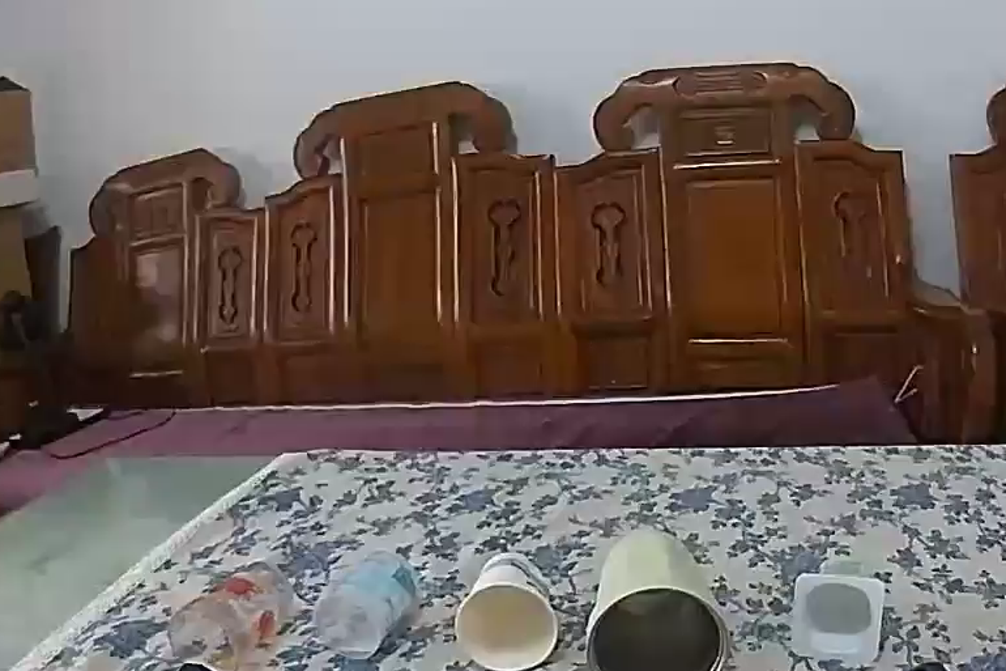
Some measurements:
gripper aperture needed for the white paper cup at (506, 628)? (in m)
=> around 0.073 metres
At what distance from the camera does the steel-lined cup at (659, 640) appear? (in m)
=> around 0.532 metres
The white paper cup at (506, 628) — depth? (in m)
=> around 0.565 metres
